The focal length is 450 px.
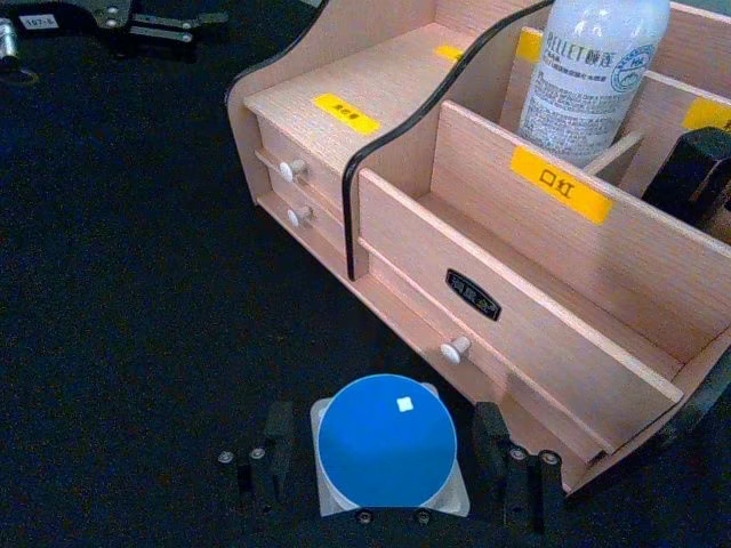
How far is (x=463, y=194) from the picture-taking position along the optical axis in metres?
0.254

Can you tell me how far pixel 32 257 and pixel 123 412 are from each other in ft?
0.495

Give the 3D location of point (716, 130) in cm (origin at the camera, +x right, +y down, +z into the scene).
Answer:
(14.3, -5.8, 17.9)

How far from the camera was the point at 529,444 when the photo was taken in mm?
216

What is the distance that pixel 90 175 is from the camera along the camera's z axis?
36.5 cm

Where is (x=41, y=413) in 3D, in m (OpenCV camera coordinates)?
(-0.171, 0.074, 0.237)

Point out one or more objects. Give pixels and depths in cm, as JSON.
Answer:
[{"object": "watermelon frost", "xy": [386, 440], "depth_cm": 17.1}, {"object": "white-knobbed drawers", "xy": [456, 346], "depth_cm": 23.1}]

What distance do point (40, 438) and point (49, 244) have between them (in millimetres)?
148

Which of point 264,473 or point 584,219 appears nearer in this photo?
point 264,473

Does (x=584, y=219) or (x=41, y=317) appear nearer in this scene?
(x=584, y=219)

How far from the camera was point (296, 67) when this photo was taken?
29.0 centimetres

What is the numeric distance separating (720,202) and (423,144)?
0.134 metres

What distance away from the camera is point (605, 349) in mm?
155

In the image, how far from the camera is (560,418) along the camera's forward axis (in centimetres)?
20.2

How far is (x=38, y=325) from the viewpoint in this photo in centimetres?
27.2

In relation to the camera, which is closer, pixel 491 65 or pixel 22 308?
pixel 491 65

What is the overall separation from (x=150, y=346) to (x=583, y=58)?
26.1 cm

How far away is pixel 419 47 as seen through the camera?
1.046 feet
